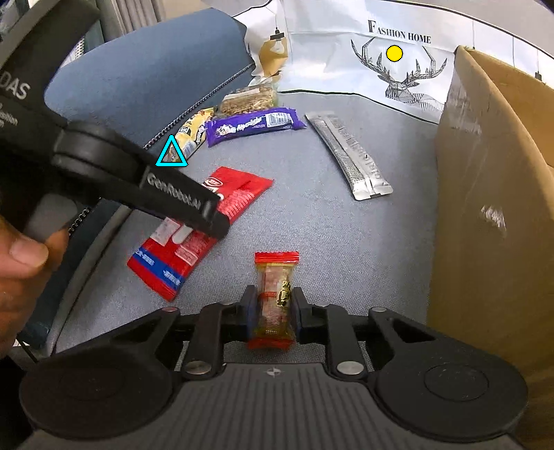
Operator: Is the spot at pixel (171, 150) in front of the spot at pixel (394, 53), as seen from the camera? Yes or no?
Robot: yes
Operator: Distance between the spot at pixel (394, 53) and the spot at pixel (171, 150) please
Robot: 43.9cm
